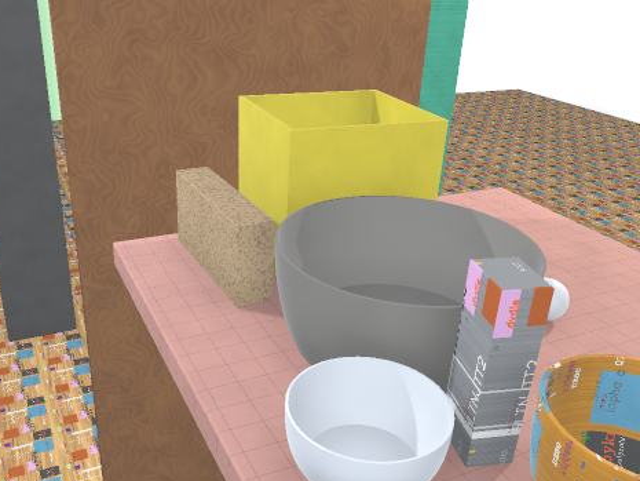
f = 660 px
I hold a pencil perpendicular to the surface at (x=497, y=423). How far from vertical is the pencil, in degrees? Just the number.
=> 90
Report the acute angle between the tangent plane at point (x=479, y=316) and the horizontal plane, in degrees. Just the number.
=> 90
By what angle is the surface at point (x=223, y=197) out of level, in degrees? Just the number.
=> 0
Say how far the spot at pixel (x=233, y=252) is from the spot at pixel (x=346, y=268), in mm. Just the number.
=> 120
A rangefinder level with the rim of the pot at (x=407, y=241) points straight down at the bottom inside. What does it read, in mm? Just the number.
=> 86
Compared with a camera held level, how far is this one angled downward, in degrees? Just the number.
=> 24
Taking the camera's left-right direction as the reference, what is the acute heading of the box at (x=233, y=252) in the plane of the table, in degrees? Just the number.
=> 60
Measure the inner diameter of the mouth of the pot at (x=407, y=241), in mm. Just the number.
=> 210
